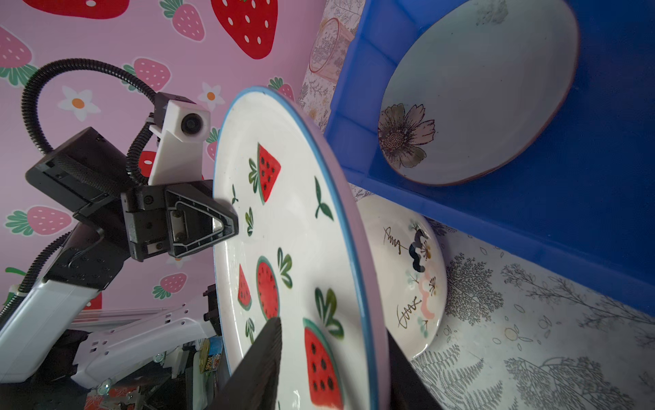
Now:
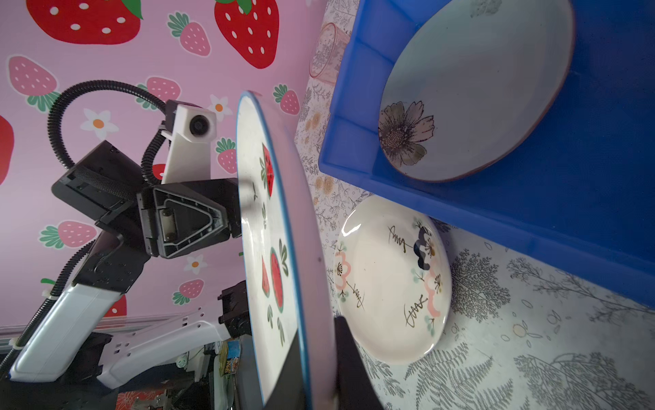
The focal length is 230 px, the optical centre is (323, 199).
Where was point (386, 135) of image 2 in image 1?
[385, 136]
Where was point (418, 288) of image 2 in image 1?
[412, 290]
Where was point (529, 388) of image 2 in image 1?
[518, 389]
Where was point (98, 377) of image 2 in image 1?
[73, 377]
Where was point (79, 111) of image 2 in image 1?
[57, 88]
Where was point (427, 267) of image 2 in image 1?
[422, 269]
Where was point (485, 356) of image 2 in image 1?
[476, 358]
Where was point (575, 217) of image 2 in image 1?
[570, 227]
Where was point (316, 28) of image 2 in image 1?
[316, 23]
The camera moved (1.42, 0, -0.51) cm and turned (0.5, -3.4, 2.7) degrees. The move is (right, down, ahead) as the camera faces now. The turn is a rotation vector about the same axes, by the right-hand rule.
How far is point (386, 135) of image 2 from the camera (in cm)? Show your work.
In image 1: (385, 136)
Lens distortion: small
With the camera's turn undone = (385, 136) rotated by (-0.5, 3.4, -2.7) degrees = (397, 134)
Disparity in x = 397 - 386 = 11 px
Pixels from centre = 397 - 323 = 74 px
Depth = (focal length × move right - pixels from centre × move ahead) / disparity = (230 × 1.42 - 74 × (-0.51)) / 11 = (326.6 - (-37.74)) / 11 = 364.34 / 11 = 33.1 cm
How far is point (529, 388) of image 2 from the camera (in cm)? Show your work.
In image 1: (518, 389)
Lens distortion: small, but non-square pixels can throw off triangulation
Depth by eye ≈ 18.5 cm
